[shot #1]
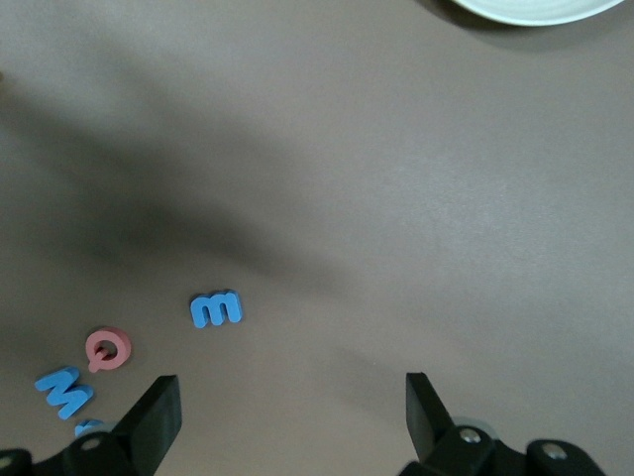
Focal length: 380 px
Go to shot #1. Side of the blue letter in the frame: left.
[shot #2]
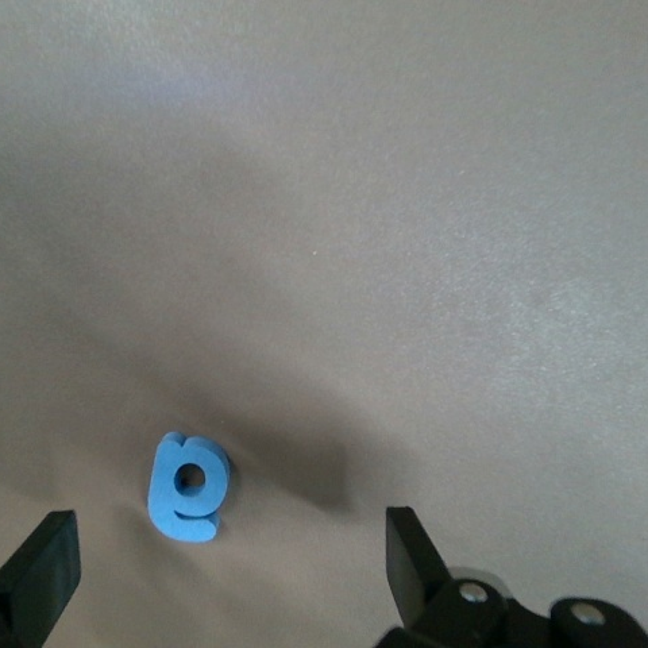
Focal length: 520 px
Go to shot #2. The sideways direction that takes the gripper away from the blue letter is right.
